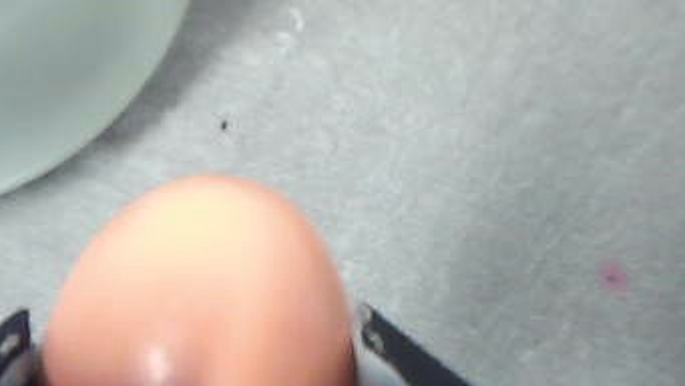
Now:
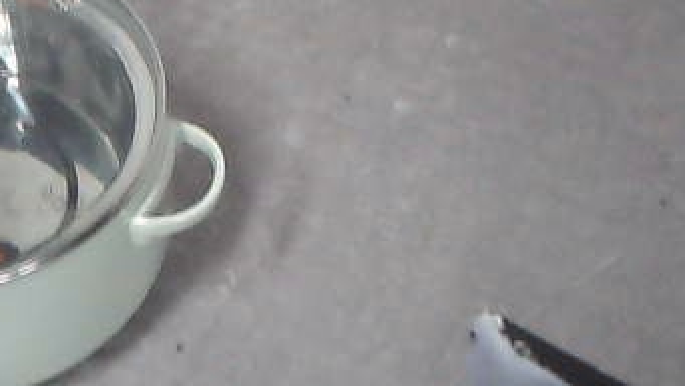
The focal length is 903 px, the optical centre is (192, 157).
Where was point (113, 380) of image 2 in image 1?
[132, 177]
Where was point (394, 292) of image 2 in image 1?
[544, 22]
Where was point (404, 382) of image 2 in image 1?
[560, 157]
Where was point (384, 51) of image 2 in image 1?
out of view
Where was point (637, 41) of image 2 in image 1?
out of view
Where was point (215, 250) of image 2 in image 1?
out of view
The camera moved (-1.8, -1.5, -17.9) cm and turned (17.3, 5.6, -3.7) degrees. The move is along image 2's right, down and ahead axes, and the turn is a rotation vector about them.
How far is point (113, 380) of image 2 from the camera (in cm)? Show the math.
Match in image 1: (132, 177)
Lens distortion: small
With the camera's turn undone = (132, 177) rotated by (-17.3, -5.6, 3.7) degrees = (26, 455)
Shift in x = 26 − 113 = -87 px
Pixels from centre = 26 − 192 = -166 px
Depth = (focal length × move right − pixels from centre × move ahead) ÷ shift = (903 × (-1.8) − (-166) × (-17.9)) ÷ (-87) = (-1625.4 − 2971.4) ÷ (-87) = -4596.8 ÷ (-87) = 52.8 cm
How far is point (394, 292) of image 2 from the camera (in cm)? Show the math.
Match in image 1: (544, 22)
Lens distortion: small
With the camera's turn undone = (544, 22) rotated by (-17.3, -5.6, 3.7) degrees = (446, 316)
Shift in x = 446 − 394 = 52 px
Pixels from centre = 446 − 192 = 254 px
Depth = (focal length × move right − pixels from centre × move ahead) ÷ shift = (903 × (-1.8) − 254 × (-17.9)) ÷ 52 = (-1625.4 − (-4546.6)) ÷ 52 = 2921.2 ÷ 52 = 56.2 cm
